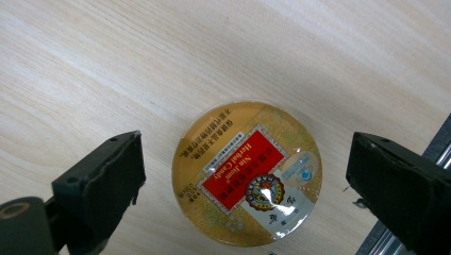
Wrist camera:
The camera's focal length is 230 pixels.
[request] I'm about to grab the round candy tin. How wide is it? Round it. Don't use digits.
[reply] seven centimetres
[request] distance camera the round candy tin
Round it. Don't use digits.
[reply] eleven centimetres
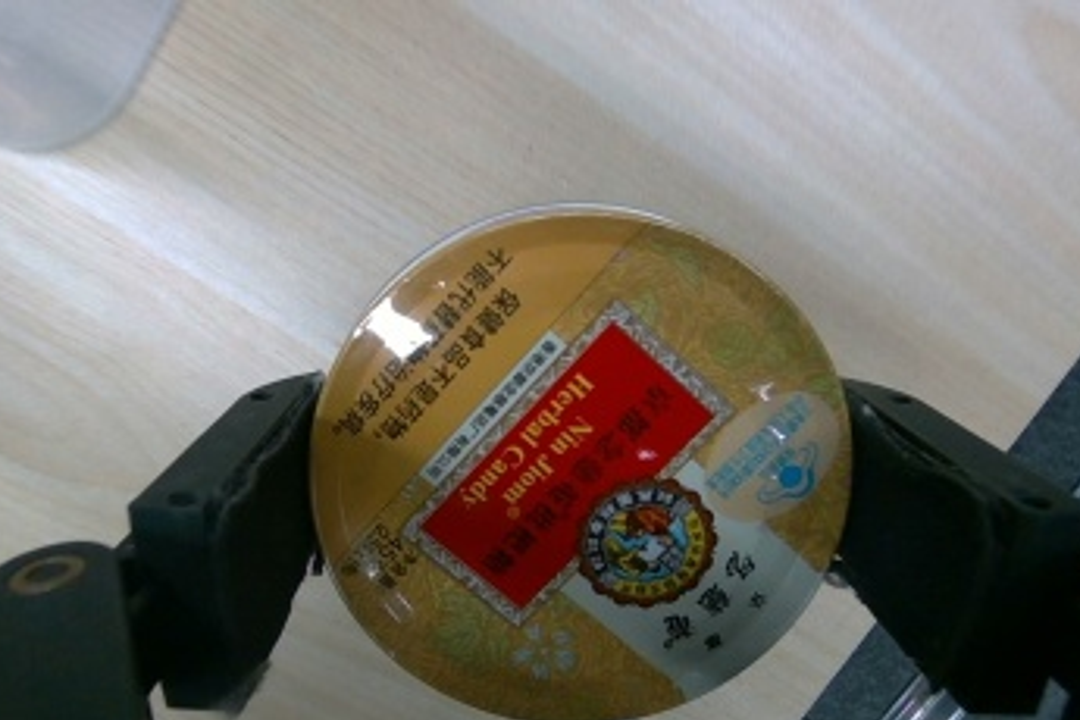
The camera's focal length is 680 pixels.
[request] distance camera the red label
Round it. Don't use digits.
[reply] eight centimetres
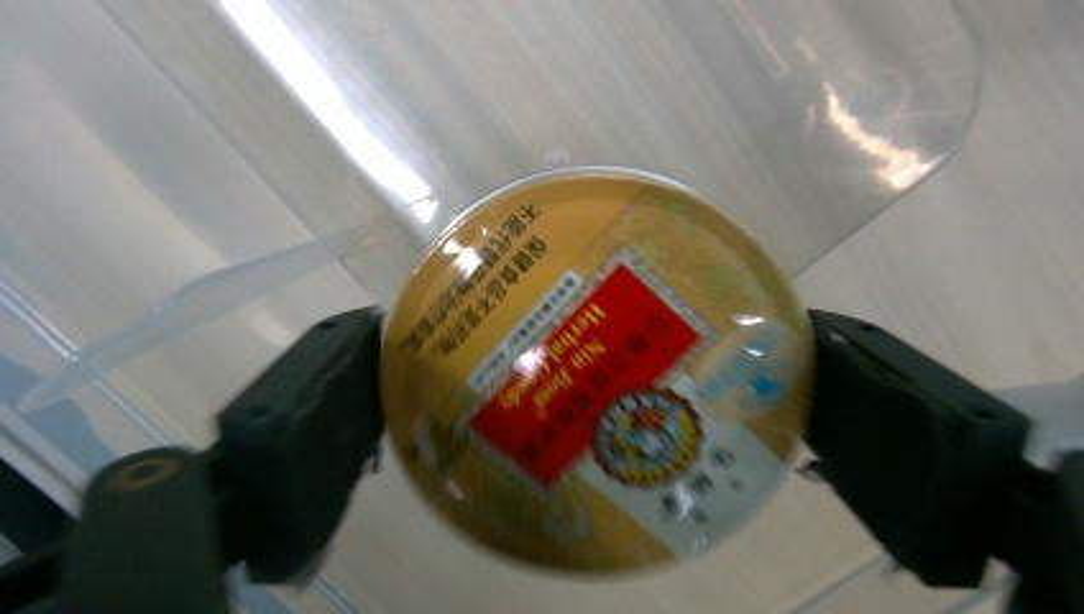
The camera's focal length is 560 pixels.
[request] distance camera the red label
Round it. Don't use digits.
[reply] eight centimetres
